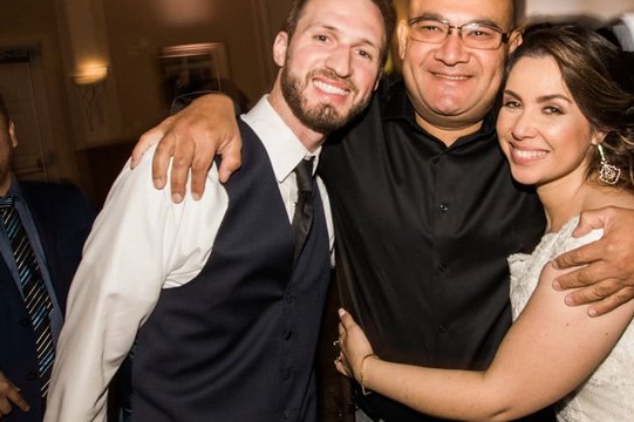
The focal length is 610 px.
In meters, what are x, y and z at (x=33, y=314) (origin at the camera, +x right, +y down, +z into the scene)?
(-0.78, 0.27, 1.94)

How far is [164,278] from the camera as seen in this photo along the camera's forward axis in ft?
4.16

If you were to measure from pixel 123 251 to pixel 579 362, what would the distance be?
876 millimetres

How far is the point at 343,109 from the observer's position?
1.39m

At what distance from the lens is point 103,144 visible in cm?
806

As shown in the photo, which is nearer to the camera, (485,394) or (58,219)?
(485,394)

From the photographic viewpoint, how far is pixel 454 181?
1.45 m

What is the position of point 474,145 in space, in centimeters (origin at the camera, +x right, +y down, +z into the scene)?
(39, -16, 147)

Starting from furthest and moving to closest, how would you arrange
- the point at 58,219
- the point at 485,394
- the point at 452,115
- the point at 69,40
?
the point at 69,40 > the point at 58,219 > the point at 452,115 > the point at 485,394

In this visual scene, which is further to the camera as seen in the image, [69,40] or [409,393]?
[69,40]

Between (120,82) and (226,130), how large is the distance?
7325 mm

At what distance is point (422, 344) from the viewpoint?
149 centimetres

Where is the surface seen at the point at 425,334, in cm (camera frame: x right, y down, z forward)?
(27, 29, 148)

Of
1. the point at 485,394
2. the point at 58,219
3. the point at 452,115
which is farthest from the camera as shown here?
the point at 58,219

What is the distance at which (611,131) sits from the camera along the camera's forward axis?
50.2 inches

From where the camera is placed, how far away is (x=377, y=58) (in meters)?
1.47

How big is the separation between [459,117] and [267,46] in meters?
7.92

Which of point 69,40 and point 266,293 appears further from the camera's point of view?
point 69,40

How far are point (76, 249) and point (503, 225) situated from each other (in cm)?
132

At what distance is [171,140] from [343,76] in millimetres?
397

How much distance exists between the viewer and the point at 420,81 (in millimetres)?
1473

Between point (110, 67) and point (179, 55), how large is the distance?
88 centimetres

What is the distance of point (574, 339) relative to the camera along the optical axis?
3.69 ft
